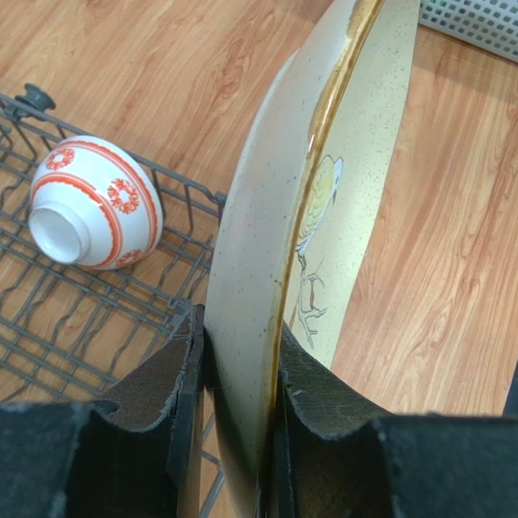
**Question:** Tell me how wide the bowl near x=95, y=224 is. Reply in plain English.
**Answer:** It's about 97 millimeters across.

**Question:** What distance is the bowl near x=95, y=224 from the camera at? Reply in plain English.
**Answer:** It's roughly 343 millimeters from the lens.

